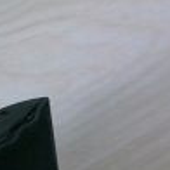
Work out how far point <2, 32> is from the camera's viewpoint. 16.2 centimetres
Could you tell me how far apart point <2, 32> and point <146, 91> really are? 6.2 centimetres
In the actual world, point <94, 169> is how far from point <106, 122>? 1.7 centimetres
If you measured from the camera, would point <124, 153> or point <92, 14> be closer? point <124, 153>
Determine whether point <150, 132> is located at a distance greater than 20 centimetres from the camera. no
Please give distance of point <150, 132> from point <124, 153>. 1.2 centimetres
